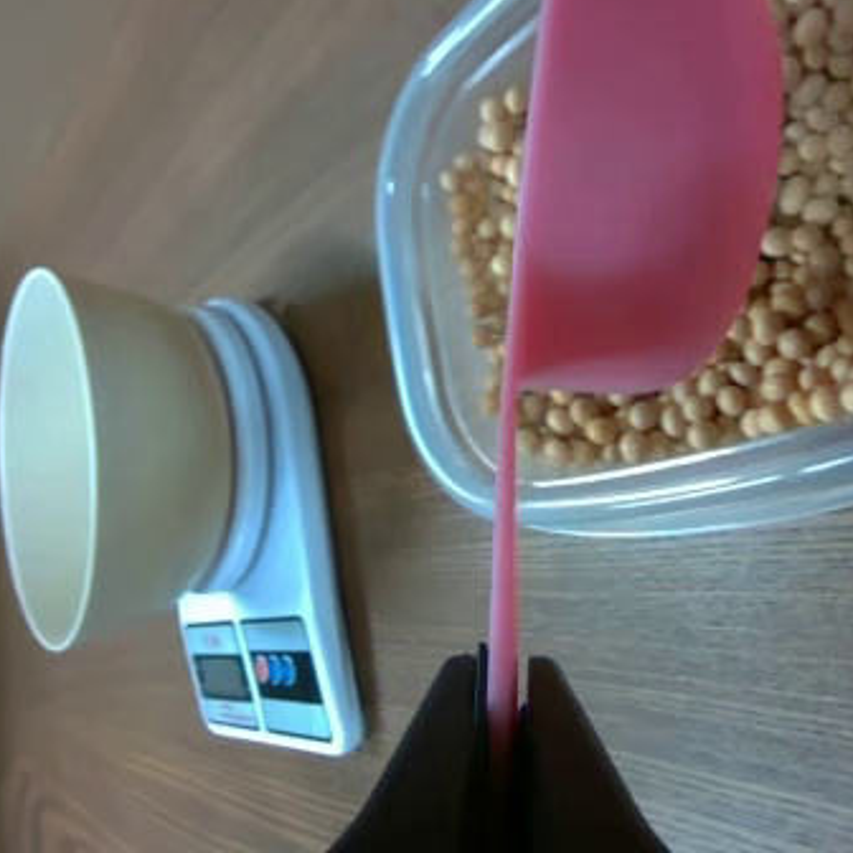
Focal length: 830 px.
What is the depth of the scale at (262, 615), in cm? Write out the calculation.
True span ≈ 20.9 cm
Edge pixels: (212, 303), (282, 744)
Span in the image = √((282 - 212)² + (744 - 303)²) = 447 px
Depth = focal length · true span / span in the image = 830 · 20.9 / 447 = 38.8 cm
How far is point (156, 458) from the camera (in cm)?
32.0
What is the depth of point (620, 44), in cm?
10.1
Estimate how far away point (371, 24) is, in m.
0.345
